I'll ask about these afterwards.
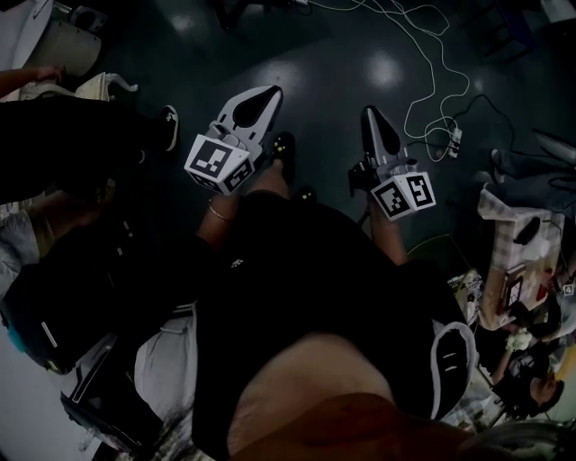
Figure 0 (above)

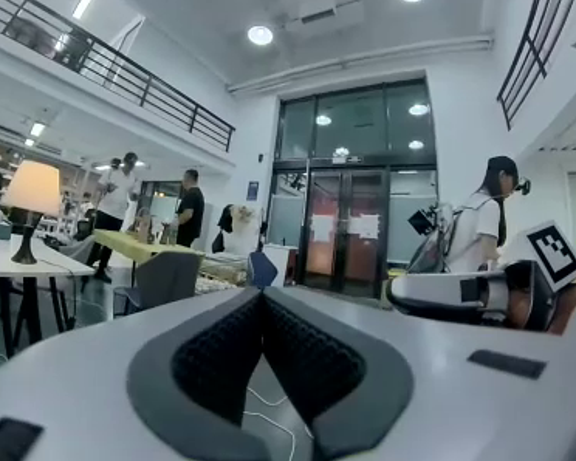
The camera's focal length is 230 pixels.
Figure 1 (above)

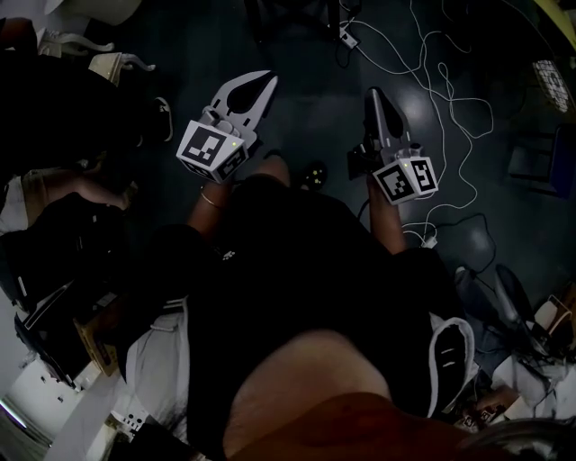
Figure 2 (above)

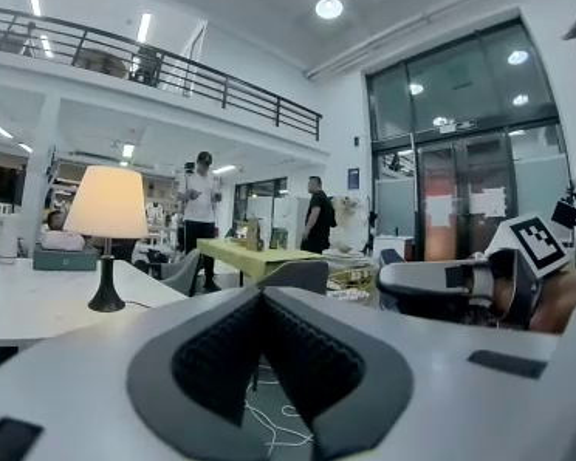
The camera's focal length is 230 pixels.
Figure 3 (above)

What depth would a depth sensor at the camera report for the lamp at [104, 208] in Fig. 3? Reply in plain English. The picture puts the lamp at [104, 208] in Fig. 3 at a depth of 0.42 meters.
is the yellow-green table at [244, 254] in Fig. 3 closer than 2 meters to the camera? Yes
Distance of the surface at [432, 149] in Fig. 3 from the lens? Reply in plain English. The depth at the surface at [432, 149] in Fig. 3 is 3.78 meters.
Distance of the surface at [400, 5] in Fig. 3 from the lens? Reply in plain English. Along the camera's viewing axis, the surface at [400, 5] in Fig. 3 is 3.04 meters out.
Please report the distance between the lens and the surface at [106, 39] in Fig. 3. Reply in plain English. In camera coordinates, the surface at [106, 39] in Fig. 3 has a depth of 2.54 meters.
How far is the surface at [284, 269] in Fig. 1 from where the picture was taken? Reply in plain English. The camera's distance to the surface at [284, 269] in Fig. 1 comes out to 4.61 meters.
